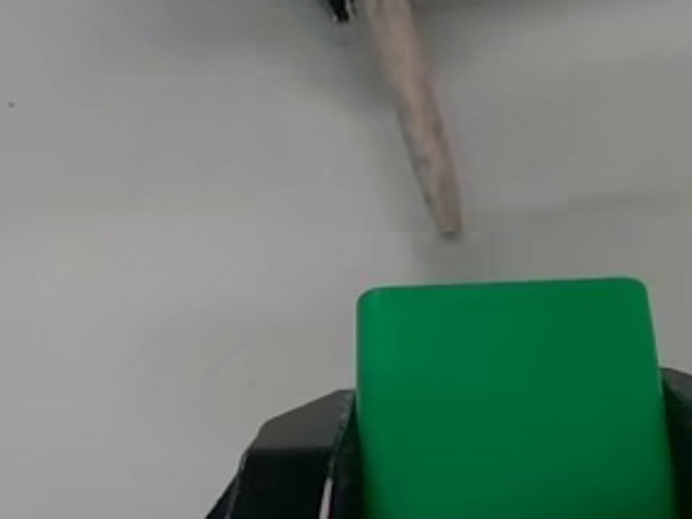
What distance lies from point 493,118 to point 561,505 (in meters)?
0.064

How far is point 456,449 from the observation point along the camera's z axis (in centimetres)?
8.0

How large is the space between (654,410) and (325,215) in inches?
2.18

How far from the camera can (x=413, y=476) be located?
80 mm

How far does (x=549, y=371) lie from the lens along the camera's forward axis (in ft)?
0.268

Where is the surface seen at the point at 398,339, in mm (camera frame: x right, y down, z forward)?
(5, 7, 85)

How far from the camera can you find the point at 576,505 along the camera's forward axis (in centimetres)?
7.6

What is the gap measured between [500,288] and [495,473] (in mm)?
17

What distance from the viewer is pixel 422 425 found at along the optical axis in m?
0.081

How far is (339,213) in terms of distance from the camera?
123mm

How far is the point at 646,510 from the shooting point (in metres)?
0.076

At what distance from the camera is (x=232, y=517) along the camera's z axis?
2.72 inches

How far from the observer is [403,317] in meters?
0.086

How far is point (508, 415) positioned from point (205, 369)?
4.5 cm

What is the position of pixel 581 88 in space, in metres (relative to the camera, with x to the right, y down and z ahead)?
(0.032, -0.023, 0.129)

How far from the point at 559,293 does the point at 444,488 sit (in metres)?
0.021

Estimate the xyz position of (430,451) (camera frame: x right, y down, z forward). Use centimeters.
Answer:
(0.7, 1.7, 8.0)
